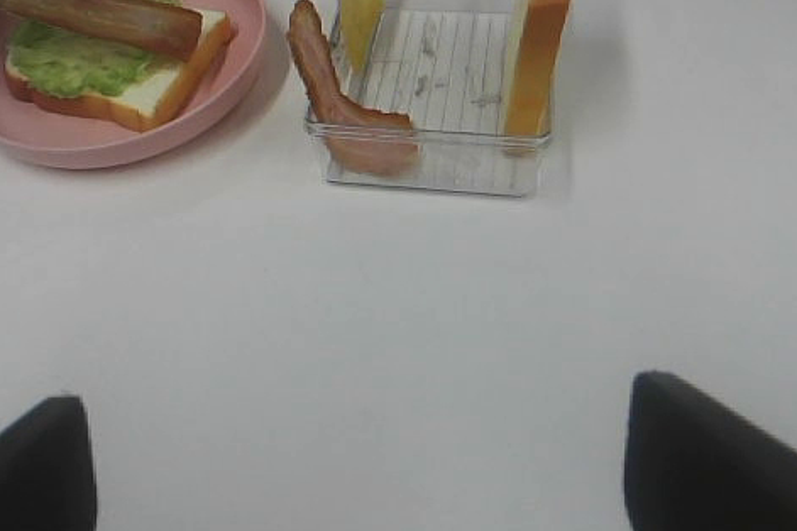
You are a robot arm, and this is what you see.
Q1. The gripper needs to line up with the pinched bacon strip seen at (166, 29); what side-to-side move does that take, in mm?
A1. Left 102 mm.

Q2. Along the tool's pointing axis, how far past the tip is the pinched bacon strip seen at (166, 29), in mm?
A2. Approximately 437 mm.

